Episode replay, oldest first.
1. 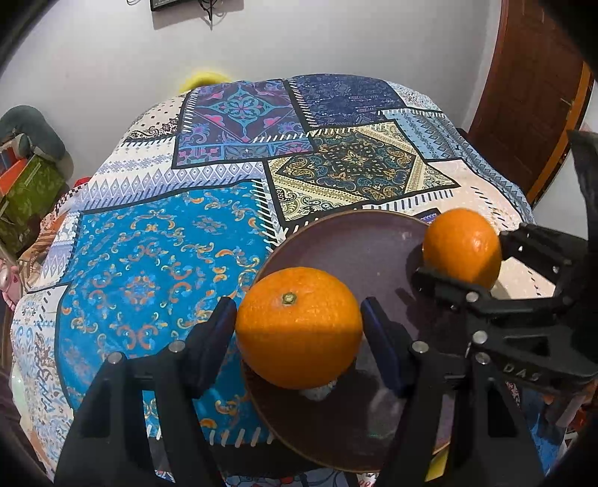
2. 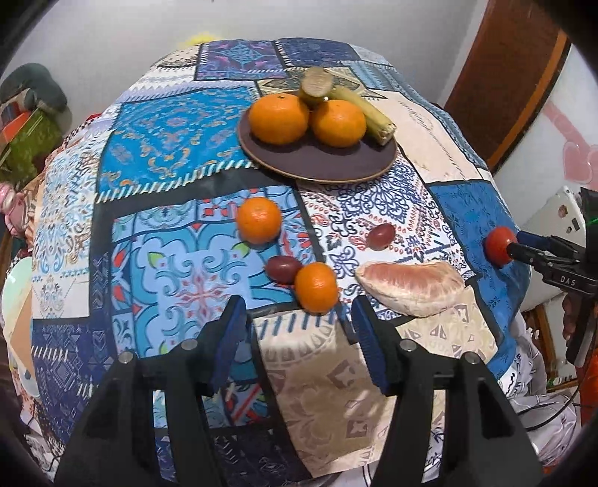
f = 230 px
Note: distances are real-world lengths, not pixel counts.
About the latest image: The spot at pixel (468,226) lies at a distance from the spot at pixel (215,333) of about 11.7 inches.
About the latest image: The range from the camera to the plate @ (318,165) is 9.3 inches.
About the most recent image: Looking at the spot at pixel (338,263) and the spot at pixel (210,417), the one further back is the spot at pixel (338,263).
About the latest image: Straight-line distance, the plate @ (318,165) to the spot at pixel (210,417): 9.8 inches.
